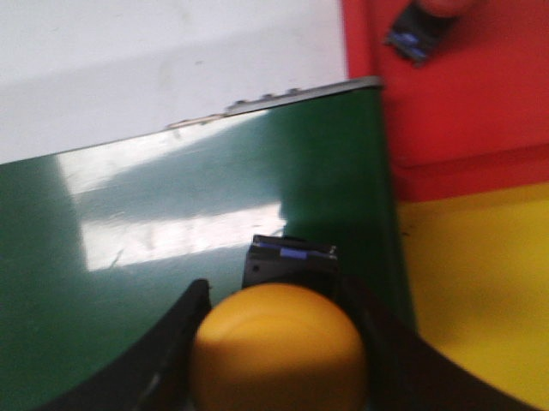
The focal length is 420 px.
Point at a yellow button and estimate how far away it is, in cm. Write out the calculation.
Position in the image: (277, 347)
Opposite edges: (193, 347), (363, 347)
Apparent size = 363 − 193 = 170 px
Actual size ≈ 3.5 cm
Depth = focal length × actual size / apparent size = 420 × 3.5 / 170 = 8.6 cm
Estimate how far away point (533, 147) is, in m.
0.26
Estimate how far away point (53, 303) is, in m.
0.22
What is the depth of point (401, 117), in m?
0.27
